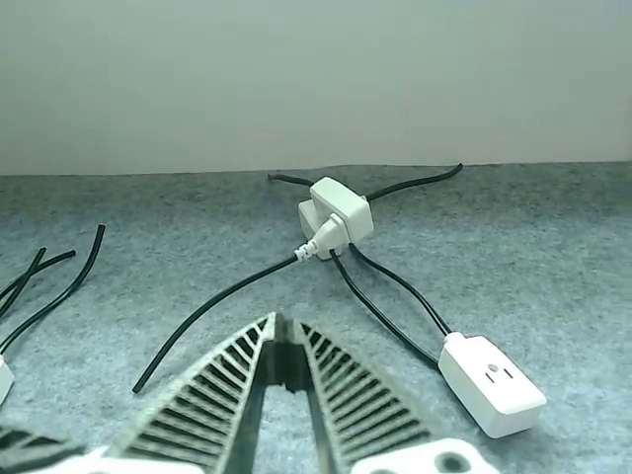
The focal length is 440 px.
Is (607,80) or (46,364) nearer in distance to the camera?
(46,364)

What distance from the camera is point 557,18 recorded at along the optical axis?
14.46 inches

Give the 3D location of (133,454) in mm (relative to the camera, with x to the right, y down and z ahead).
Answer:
(-34, 38, 78)

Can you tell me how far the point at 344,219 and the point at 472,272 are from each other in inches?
3.89

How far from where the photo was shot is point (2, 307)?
31.6 cm

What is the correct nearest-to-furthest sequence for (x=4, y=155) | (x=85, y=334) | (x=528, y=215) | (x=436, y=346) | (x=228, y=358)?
(x=228, y=358) → (x=436, y=346) → (x=85, y=334) → (x=528, y=215) → (x=4, y=155)

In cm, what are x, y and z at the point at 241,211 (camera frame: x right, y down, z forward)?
(-7.7, -2.3, 40.0)

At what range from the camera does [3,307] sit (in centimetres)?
31.6

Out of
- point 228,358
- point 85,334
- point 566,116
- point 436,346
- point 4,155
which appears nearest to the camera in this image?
point 228,358

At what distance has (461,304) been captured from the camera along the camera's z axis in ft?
0.952

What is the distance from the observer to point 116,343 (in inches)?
11.29

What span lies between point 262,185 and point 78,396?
9.50 inches

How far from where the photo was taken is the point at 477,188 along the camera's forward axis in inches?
15.73

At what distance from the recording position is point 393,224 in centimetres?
36.6

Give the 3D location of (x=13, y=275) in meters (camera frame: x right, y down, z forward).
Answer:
(-0.247, 0.029, 0.351)

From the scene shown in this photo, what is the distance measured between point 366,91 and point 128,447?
0.391 meters

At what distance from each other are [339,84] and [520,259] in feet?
0.744

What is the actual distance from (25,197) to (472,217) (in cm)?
43.1

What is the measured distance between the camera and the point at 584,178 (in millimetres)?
399

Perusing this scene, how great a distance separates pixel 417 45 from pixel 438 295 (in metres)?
0.229

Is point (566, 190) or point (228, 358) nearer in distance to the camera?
point (228, 358)

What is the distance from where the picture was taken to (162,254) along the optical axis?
35.8cm

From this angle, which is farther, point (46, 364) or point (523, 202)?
point (523, 202)
